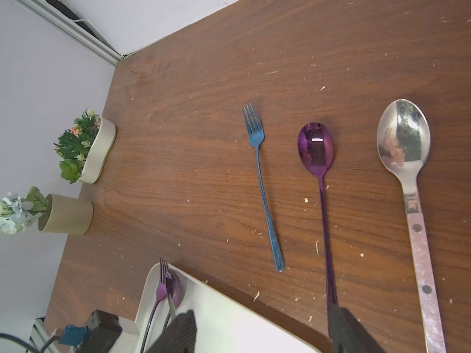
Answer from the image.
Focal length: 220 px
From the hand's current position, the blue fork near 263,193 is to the right.
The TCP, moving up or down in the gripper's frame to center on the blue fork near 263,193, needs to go 3.2 cm down.
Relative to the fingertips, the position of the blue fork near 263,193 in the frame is higher.
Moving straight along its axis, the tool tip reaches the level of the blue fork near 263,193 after 18.9 cm.
